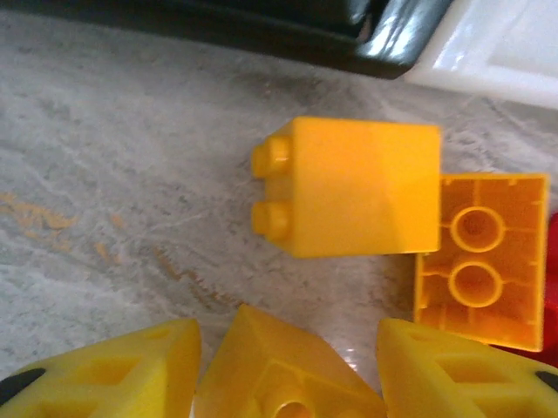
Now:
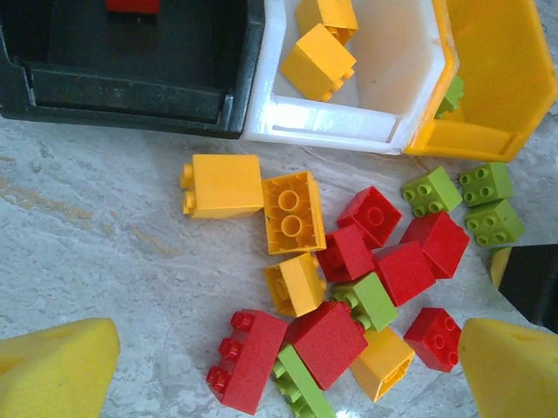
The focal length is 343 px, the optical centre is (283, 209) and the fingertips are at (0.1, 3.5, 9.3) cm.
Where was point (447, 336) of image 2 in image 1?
out of view
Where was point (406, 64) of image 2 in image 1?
out of view
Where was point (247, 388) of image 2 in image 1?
out of view
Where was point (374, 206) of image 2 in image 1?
out of view
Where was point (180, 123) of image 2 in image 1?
[277, 29]
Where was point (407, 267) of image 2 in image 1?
out of view
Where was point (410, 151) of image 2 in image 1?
out of view
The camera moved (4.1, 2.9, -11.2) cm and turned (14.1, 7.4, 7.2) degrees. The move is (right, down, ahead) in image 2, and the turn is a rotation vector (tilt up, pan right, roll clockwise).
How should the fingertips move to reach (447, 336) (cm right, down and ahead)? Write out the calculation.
Match in image 1: out of view, so can't triangulate
Depth ≈ 23.9 cm
Right of the camera ≈ 11.6 cm
Down from the camera ≈ 9.0 cm
Offset = (right, down, depth) - fingertips = (11.6, 9.0, 23.9) - (0.1, 3.5, 9.3) = (11.5, 5.5, 14.6) cm
Would closing now pinch that exact spot? no
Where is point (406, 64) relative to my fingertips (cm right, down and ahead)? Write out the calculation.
Match in image 1: out of view, so can't triangulate
Depth ≈ 23.4 cm
Right of the camera ≈ 8.5 cm
Down from the camera ≈ -10.0 cm
Offset = (right, down, depth) - fingertips = (8.5, -10.0, 23.4) - (0.1, 3.5, 9.3) = (8.4, -13.5, 14.1) cm
Would closing now pinch that exact spot? no
